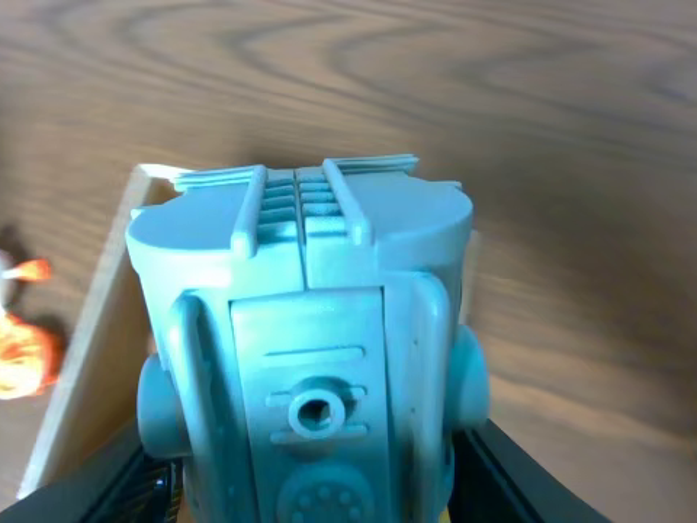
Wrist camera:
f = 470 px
The range from the camera to the surface at x=93, y=362 is 24 cm.
Between the surface at x=404, y=304 and the surface at x=276, y=349, the distance is 2 cm.
The z-distance from the camera to the surface at x=404, y=304 is 6 cm.
The distance between the lens and the surface at x=276, y=349 is 6 cm.
Along the camera's viewing axis, the surface at x=272, y=160 is 37 cm out.
From the camera's viewpoint, the closer of the surface at x=267, y=310 and the surface at x=127, y=340 is the surface at x=267, y=310.
The depth of the surface at x=622, y=304 is 32 cm.
The distance of the surface at x=93, y=362 from the surface at x=272, y=160 is about 20 cm.
